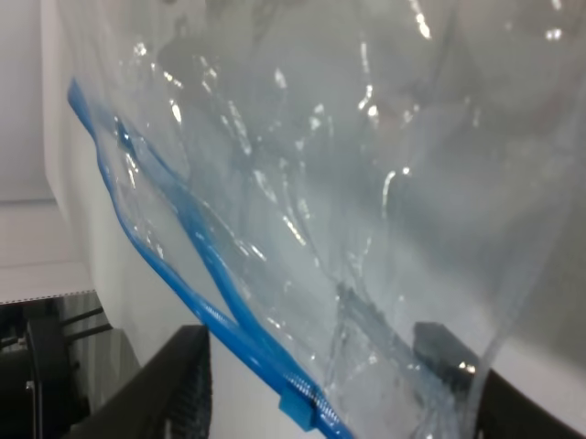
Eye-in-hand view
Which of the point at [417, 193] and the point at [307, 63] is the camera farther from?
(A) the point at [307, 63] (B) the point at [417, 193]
(A)
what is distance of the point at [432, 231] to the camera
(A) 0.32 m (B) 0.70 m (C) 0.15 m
(C)
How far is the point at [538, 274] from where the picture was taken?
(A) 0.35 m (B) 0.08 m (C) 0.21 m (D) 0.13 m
(D)
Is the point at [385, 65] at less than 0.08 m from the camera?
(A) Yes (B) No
(B)
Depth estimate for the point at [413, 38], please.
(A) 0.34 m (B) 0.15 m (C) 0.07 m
(B)
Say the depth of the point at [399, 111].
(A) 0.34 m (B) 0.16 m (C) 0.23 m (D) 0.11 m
(B)
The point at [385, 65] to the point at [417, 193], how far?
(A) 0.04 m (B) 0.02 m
(A)
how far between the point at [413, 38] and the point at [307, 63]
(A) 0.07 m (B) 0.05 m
(B)
